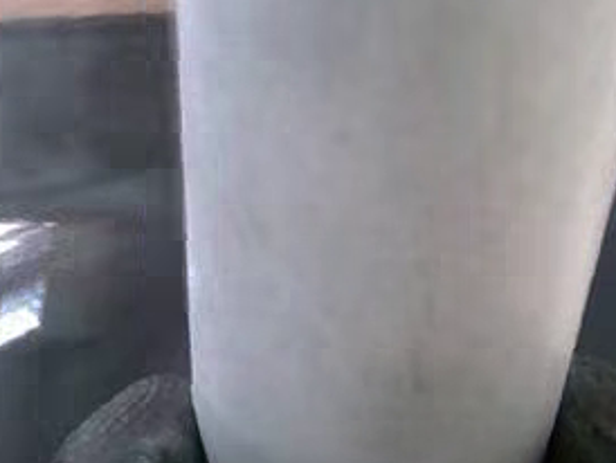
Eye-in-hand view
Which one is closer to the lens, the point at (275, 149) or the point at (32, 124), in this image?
The point at (275, 149).
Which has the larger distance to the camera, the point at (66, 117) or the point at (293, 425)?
The point at (66, 117).
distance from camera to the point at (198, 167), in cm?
6.9 centimeters.
